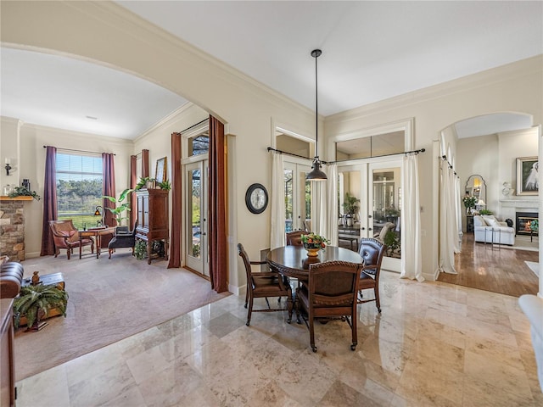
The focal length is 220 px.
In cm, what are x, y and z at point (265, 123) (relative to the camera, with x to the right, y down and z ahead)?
(-11, -145, 403)

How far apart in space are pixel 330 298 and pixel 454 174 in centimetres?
715

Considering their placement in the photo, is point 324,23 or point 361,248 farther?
point 361,248

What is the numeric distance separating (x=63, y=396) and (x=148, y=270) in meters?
3.22

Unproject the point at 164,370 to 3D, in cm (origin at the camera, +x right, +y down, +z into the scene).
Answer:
(-96, 150, 200)

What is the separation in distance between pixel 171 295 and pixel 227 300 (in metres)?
0.95

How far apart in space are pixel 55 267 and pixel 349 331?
616cm

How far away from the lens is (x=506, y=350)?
2211 mm

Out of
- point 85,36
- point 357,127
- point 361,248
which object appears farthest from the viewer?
point 357,127

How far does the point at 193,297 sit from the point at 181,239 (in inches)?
72.0

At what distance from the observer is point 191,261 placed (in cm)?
486

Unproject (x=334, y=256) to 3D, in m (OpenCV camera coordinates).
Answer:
(0.84, 0.71, 2.98)

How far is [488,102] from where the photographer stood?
11.7 feet

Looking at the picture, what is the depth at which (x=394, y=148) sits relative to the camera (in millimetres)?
4613

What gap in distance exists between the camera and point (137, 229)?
18.4ft

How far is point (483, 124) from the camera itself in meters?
6.65

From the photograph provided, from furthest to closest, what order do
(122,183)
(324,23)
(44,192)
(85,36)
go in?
(122,183) > (44,192) > (324,23) > (85,36)

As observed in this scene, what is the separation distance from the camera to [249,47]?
114 inches

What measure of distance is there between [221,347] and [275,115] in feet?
12.2

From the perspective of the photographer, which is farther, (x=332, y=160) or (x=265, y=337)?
(x=332, y=160)

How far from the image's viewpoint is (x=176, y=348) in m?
2.29

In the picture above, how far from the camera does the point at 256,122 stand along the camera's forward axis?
388cm

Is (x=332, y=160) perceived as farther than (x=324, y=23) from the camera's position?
Yes
